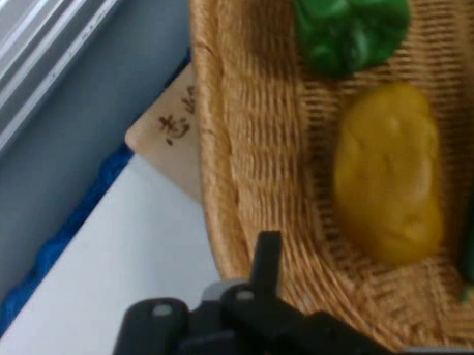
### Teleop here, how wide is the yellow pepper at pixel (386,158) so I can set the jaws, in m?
0.050m

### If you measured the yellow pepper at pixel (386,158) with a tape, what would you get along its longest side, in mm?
90mm

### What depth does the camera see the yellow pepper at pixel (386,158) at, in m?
0.305m

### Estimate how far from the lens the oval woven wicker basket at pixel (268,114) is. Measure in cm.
36.3cm

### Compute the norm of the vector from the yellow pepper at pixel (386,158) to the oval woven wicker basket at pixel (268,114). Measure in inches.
3.5in

